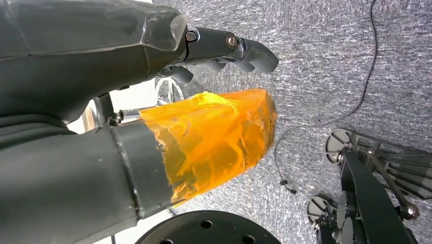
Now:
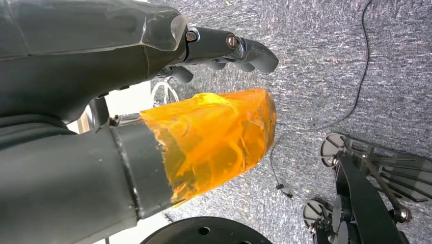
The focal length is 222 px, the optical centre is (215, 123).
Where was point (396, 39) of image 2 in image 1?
[405, 32]
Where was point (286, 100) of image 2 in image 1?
[290, 96]
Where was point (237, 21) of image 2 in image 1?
[242, 15]
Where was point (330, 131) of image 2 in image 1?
[336, 127]
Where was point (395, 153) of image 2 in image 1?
[402, 149]
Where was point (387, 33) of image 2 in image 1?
[396, 25]
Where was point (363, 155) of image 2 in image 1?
[369, 151]
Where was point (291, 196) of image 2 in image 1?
[295, 192]
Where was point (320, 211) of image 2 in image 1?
[324, 207]
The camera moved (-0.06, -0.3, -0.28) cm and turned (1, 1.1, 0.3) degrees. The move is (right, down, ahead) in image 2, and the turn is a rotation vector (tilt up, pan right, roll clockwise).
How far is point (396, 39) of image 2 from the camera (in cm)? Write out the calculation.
In image 1: (405, 32)
Lens distortion: small
With the camera's turn undone = (405, 32) rotated by (-1, -1.1, -0.3) degrees = (396, 37)
Shift in y = 37 - 39 = -2 px, too small to triangulate
Estimated depth ≈ 39.7 cm
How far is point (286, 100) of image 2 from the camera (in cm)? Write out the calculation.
In image 1: (290, 96)
Lens distortion: small
With the camera's turn undone = (290, 96) rotated by (-1, -1.1, -0.3) degrees = (285, 100)
Shift in x = 285 - 286 = -1 px, too small to triangulate
Estimated depth ≈ 58.3 cm
